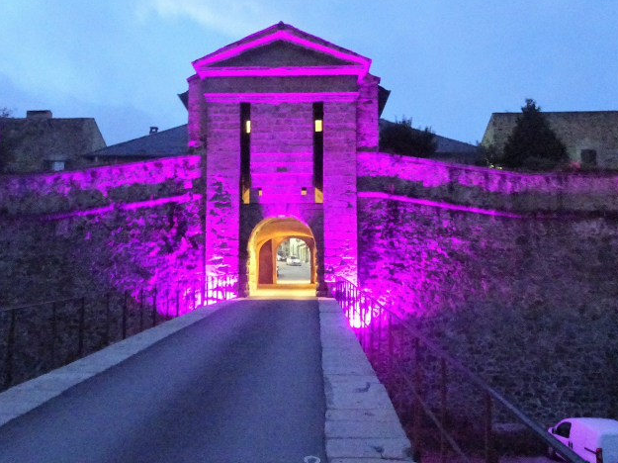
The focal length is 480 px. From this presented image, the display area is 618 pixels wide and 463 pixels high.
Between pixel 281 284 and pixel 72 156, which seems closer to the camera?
pixel 281 284

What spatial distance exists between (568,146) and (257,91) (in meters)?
19.6

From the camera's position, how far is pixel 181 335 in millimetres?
8501

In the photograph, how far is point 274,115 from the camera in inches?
674

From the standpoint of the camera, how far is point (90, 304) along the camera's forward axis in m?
15.6

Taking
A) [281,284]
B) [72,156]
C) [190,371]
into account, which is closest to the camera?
[190,371]

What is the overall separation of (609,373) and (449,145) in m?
15.3

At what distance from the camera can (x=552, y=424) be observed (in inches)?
587

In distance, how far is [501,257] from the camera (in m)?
16.9

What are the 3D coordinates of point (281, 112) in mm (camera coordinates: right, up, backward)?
(-996, 4255, -17118)

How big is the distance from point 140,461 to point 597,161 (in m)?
30.2

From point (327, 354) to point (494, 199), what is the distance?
12.5m

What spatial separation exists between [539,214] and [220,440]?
1609 cm

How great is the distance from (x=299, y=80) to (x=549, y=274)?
36.1ft

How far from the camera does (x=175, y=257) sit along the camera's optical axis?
1648 centimetres

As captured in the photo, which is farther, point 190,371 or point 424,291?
point 424,291

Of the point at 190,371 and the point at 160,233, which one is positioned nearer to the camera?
the point at 190,371

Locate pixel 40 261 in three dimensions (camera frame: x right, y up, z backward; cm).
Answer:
(-934, -105, -1629)

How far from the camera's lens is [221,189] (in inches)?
659

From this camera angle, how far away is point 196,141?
1740 centimetres

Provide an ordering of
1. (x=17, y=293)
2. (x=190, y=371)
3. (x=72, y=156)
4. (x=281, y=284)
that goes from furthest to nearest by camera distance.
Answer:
(x=72, y=156) > (x=281, y=284) > (x=17, y=293) > (x=190, y=371)

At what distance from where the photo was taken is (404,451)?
3.61m

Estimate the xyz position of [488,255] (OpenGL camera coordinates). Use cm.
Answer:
(631, -85, -1687)
